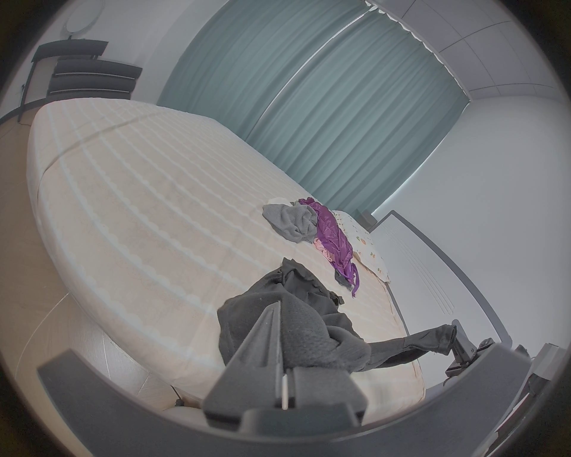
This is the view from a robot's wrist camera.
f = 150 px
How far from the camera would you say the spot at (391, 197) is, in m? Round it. I'd estimate 1.56 m.
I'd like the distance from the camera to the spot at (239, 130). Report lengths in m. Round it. It's about 1.53 m away.
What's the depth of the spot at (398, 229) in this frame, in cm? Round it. Roughly 115 cm from the viewpoint.
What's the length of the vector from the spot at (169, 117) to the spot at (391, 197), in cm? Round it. That's roughly 213 cm.
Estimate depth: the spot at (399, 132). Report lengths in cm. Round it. Its depth is about 126 cm.
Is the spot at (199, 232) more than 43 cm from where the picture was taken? No
